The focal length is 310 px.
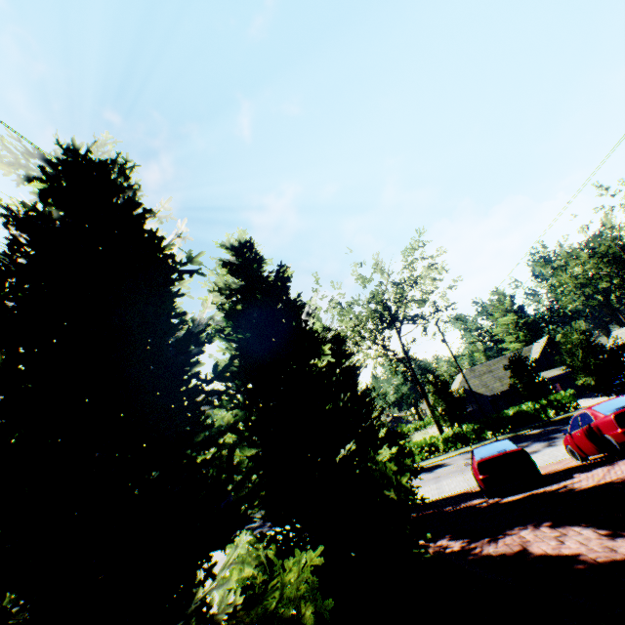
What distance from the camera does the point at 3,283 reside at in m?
2.88

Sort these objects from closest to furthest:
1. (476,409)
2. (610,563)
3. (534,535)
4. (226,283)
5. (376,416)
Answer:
(610,563), (534,535), (226,283), (376,416), (476,409)

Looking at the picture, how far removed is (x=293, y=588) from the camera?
11.3 ft

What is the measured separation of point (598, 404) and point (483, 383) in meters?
35.6

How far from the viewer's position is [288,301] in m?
9.06

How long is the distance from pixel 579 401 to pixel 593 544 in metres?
37.6

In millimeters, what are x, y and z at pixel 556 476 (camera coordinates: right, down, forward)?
(8059, 5410, 10336)

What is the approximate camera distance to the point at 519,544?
6.07m

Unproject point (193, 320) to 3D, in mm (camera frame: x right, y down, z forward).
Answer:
(-1762, 123, 4641)

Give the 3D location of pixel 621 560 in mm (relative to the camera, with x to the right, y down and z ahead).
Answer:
(4571, 3661, 4621)

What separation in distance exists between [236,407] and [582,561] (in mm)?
7218

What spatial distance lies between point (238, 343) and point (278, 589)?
242 inches

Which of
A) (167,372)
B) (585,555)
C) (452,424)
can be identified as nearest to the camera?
(167,372)

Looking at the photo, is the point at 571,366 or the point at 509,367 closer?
the point at 571,366

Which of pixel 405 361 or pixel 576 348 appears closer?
pixel 576 348

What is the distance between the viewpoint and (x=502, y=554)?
593 cm

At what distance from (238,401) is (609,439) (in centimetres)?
1148

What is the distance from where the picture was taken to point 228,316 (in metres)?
9.84

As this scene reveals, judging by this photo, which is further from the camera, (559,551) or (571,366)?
(571,366)

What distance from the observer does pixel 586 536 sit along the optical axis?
5523 mm

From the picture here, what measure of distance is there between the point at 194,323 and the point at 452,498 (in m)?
15.7

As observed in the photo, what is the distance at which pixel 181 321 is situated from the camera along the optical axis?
3756mm

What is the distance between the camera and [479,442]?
97.6ft
